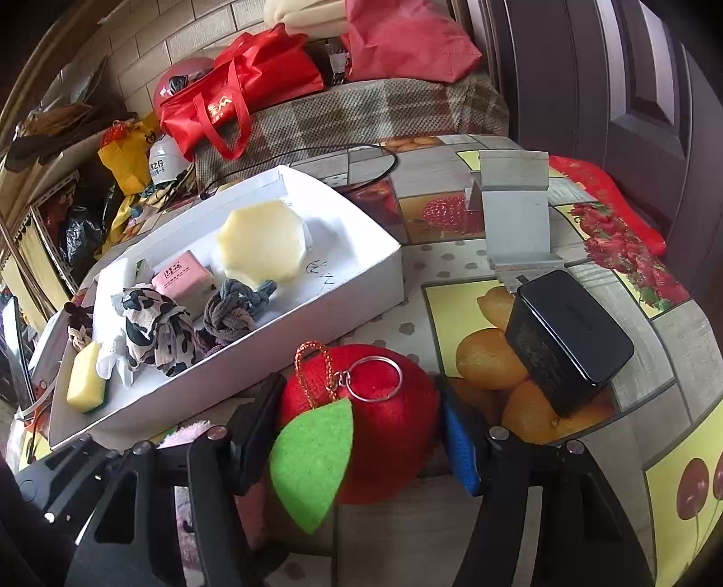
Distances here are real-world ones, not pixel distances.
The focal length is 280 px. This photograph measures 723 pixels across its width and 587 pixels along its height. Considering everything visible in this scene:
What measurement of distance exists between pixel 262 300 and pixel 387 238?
88mm

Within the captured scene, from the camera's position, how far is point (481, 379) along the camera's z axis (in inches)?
5.21

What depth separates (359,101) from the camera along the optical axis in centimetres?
45.4

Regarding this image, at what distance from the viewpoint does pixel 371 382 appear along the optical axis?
0.094 meters

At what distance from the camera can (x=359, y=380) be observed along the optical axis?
0.095 metres

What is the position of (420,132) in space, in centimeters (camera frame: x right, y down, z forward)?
(12.4, -35.1, 47.4)

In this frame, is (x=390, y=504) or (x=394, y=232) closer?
(x=390, y=504)

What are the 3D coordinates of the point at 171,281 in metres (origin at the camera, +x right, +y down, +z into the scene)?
(-0.154, -0.021, 0.192)

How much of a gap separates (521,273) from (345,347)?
12.6cm

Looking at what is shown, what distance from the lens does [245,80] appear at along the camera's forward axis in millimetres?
393

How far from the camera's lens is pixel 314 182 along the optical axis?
0.778ft

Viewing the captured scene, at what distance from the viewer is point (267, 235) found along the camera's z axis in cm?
18.9

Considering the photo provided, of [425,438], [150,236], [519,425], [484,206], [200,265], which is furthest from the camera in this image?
[150,236]

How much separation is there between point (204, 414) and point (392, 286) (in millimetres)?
141

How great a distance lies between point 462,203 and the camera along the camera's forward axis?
0.820ft

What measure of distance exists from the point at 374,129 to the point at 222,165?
1.227 ft

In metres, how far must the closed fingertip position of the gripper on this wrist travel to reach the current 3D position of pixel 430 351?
0.046

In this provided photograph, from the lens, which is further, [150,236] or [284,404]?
[150,236]

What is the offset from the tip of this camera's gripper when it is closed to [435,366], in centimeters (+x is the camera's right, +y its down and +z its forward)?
(4.0, -0.4, 1.5)

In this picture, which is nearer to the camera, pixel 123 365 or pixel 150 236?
pixel 123 365

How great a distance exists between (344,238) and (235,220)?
8.7 centimetres

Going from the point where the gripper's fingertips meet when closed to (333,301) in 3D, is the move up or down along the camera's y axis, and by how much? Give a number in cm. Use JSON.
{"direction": "up", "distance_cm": 3.9}

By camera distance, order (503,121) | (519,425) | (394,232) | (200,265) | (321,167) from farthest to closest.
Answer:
(503,121), (321,167), (394,232), (200,265), (519,425)

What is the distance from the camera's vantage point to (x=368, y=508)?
9.8cm

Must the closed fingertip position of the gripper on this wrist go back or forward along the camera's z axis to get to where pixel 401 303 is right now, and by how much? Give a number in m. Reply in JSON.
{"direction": "forward", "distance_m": 0.050}

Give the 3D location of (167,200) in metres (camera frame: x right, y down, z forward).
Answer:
(-0.548, -0.305, 0.619)

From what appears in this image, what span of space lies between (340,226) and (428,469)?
0.181 m
